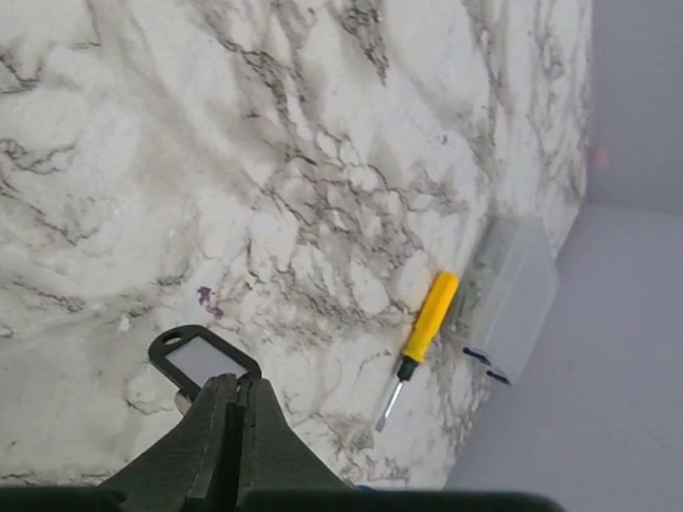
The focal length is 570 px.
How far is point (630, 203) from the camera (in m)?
0.811
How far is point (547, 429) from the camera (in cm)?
74.7
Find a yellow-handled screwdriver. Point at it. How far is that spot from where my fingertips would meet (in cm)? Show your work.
Where the fingertips would meet: at (240, 392), depth ≈ 14.9 cm
Yellow-handled screwdriver: at (442, 292), depth ≈ 47.7 cm
Ahead = object depth − fingertip depth = 47.7 − 14.9 = 32.8 cm
Right of the fingertips ≈ 15.5 cm
Down from the fingertips ≈ -4.2 cm
Straight-line distance = √(ahead² + right² + down²) = √(32.8² + 15.5² + (-4.2)²) = 36.5 cm
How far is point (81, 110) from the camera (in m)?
0.194
